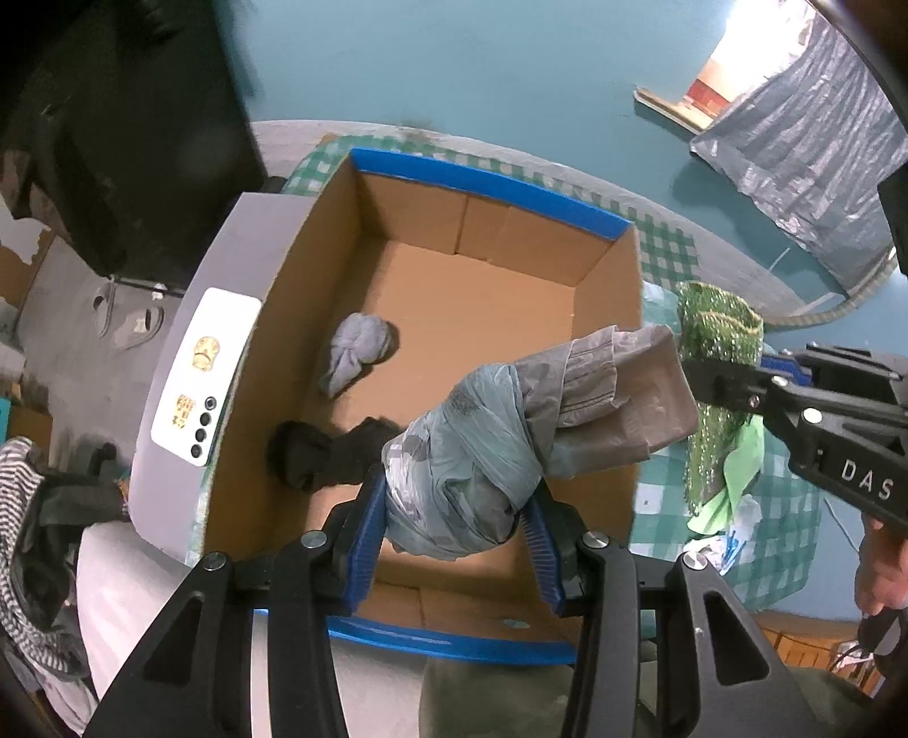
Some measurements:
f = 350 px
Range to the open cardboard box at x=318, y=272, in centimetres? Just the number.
23.5
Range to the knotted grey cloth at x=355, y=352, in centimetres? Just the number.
25.5
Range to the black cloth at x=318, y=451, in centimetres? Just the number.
21.9
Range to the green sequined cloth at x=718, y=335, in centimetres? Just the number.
10.5
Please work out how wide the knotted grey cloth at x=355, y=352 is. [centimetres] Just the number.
6.2
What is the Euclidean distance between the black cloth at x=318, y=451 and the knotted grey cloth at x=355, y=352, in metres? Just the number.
0.079
